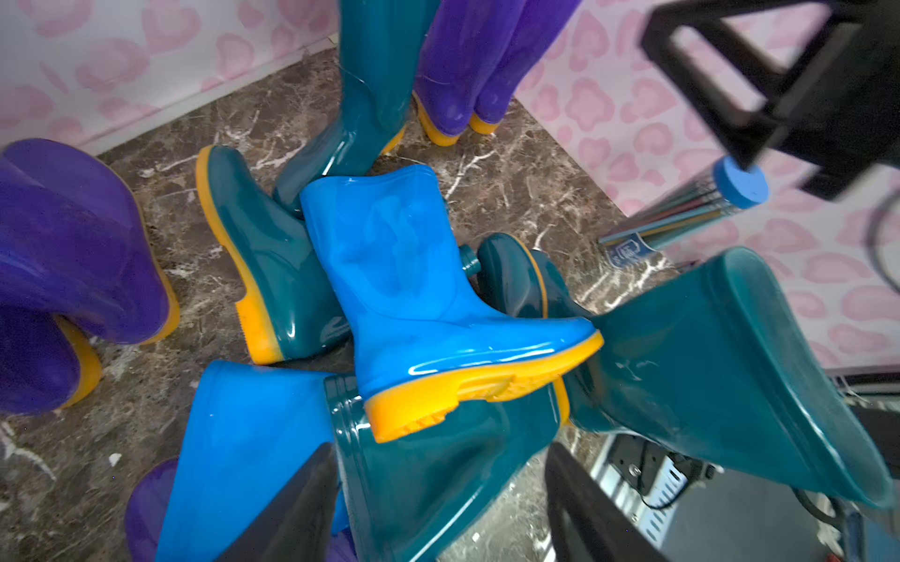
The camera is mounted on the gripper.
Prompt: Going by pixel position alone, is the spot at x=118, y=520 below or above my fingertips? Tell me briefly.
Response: The spot at x=118, y=520 appears below the fingertips in the image.

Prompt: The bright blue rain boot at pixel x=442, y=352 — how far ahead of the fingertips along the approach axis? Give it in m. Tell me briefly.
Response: Something like 0.143 m.

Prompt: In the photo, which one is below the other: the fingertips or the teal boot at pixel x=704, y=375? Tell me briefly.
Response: In the photo, the fingertips are below the teal boot at pixel x=704, y=375.

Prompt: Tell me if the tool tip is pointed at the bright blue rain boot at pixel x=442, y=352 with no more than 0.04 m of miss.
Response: Nope.

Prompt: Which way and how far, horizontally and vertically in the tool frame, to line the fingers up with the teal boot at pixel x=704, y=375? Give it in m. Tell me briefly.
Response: Shift 0.202 m right and 0.081 m down.

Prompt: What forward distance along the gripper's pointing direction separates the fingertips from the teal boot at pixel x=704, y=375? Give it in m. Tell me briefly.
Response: Around 0.120 m forward.

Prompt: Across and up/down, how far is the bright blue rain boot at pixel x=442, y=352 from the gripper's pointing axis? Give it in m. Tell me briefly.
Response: Move the gripper 0.002 m right and 0.078 m down.

